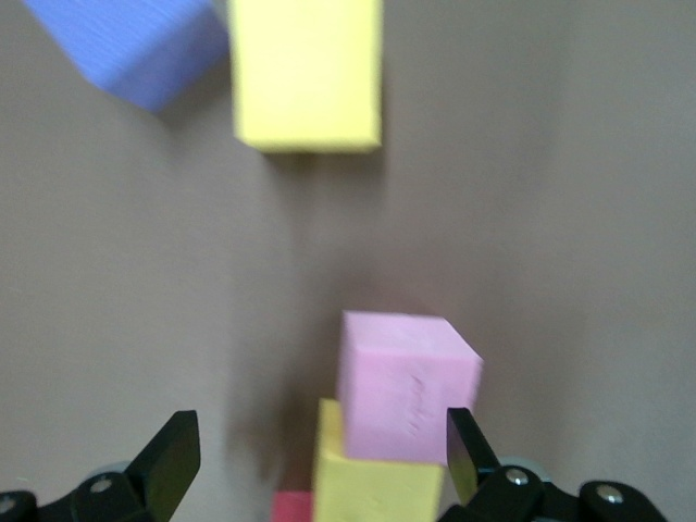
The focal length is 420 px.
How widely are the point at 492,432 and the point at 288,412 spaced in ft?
0.45

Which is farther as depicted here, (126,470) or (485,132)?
(485,132)

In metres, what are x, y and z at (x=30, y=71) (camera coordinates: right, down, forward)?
(-0.171, -0.102, 0.223)

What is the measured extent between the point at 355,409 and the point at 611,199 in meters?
0.20

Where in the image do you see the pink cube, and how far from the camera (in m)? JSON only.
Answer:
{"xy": [405, 382], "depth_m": 0.187}

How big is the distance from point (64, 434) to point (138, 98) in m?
0.21

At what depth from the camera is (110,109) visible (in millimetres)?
229

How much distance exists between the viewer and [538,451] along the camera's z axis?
29.0cm

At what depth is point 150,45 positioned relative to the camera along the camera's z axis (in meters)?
0.17

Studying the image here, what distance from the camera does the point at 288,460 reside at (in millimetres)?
271

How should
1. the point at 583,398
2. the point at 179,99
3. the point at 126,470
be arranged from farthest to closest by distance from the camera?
the point at 583,398, the point at 179,99, the point at 126,470

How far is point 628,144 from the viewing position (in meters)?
0.25

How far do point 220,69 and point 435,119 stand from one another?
0.403 feet

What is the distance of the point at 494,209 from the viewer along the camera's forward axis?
0.25m

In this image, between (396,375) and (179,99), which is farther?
(179,99)

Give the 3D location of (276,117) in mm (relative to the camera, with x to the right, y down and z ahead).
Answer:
(-31, -61, 177)

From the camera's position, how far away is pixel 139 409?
0.26 m

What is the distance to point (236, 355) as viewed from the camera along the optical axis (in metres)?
0.26
